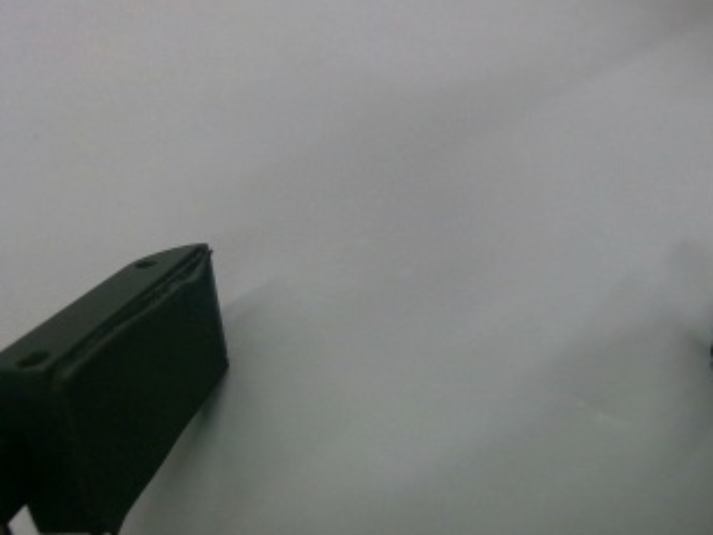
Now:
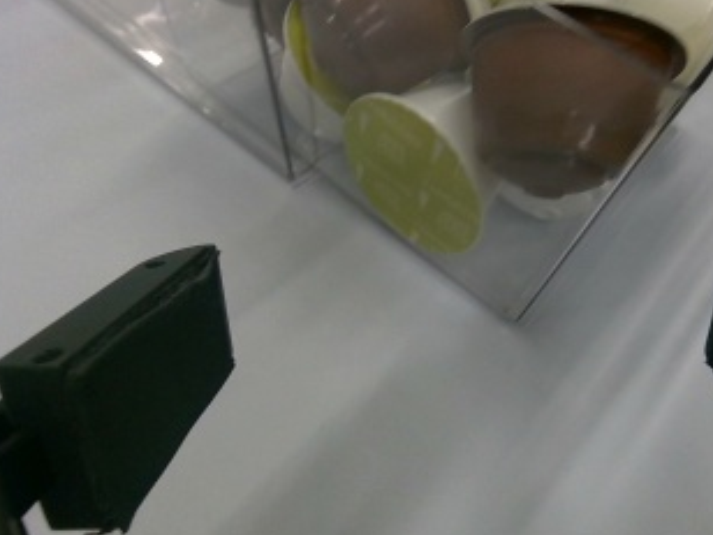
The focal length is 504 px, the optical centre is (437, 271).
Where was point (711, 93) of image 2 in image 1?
out of view
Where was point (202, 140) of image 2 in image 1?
out of view
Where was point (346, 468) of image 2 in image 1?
out of view
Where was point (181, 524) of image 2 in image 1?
[572, 260]
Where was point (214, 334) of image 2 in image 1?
on the gripper
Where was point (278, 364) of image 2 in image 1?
[671, 117]
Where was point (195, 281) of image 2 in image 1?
on the gripper
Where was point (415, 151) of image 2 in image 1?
out of view
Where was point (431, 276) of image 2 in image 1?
out of view
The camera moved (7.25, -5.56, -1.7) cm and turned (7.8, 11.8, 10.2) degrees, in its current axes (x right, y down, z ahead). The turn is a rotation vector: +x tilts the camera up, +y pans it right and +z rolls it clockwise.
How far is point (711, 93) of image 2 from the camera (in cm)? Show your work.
In image 1: out of view, so can't triangulate
Depth ≈ 24.5 cm
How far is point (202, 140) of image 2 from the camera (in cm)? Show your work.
In image 1: out of view, so can't triangulate
Depth ≈ 19.5 cm
